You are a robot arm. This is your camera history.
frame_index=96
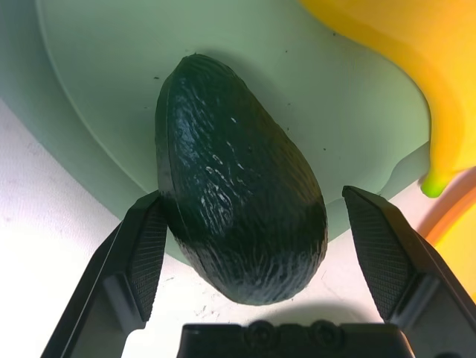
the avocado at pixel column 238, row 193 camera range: 9.2 cm
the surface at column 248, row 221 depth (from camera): 9.2 cm
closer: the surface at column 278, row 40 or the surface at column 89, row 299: the surface at column 89, row 299
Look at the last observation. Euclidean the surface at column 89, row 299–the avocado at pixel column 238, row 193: 4.9 cm
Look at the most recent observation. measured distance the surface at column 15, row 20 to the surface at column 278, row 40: 9.8 cm
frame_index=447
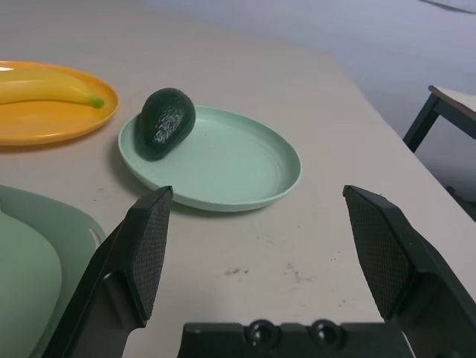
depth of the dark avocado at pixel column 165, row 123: 27.9 cm
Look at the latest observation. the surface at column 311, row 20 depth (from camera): 92.4 cm
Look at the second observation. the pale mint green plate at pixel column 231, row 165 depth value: 31.7 cm
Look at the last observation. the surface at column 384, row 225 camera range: 9.3 cm
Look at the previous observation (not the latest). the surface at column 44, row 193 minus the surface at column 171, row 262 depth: -2.4 cm
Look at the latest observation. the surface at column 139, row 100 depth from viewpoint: 40.4 cm
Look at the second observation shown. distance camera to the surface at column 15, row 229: 20.4 cm
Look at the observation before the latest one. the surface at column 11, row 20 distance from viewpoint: 10.2 cm
